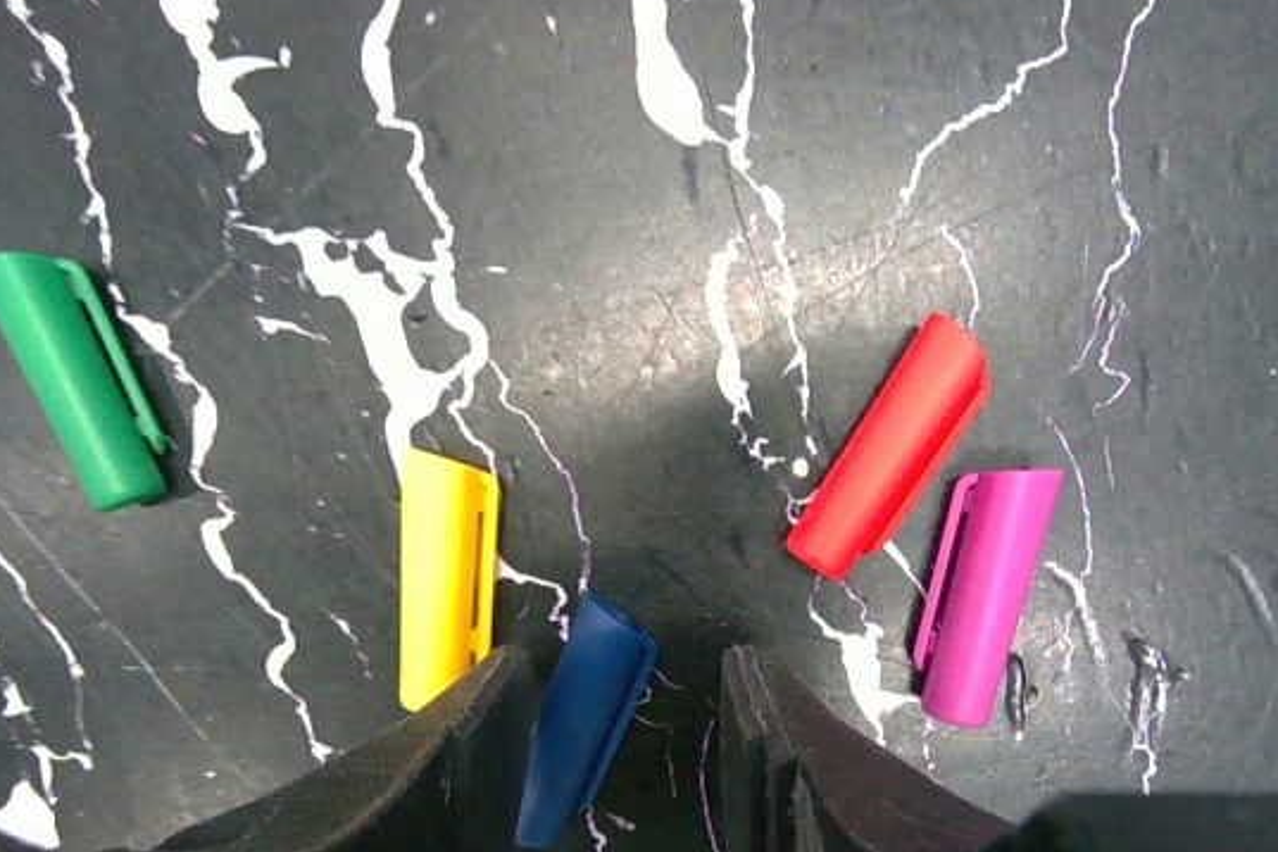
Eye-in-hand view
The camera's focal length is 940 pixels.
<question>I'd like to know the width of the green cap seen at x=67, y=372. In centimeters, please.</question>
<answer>1.5 cm.</answer>
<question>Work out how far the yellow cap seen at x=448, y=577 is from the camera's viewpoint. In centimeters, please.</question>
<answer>14.8 cm.</answer>
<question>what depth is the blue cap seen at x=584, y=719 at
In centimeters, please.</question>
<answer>15.2 cm.</answer>
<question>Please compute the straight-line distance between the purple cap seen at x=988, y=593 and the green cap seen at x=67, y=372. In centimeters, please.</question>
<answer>14.5 cm.</answer>
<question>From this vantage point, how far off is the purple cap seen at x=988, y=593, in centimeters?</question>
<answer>14.2 cm.</answer>
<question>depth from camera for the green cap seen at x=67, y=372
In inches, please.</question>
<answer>5.6 in.</answer>
